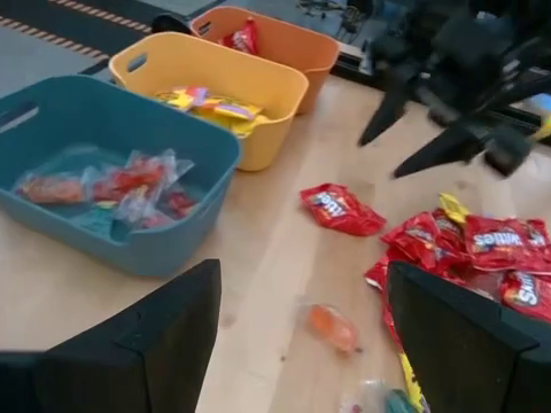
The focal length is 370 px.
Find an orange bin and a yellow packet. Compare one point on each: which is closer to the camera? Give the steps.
Orange bin: at (293, 46), depth ~ 59.7 cm
Yellow packet: at (456, 211), depth ~ 40.1 cm
Compare the depths: 40.1 < 59.7
Closer: yellow packet
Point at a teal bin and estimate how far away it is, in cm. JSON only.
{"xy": [69, 125], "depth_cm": 37.3}
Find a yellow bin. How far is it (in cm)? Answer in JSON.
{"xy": [171, 61], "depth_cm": 47.7}
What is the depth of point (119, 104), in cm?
36.2
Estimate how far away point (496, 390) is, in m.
0.07
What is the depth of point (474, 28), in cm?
29.3
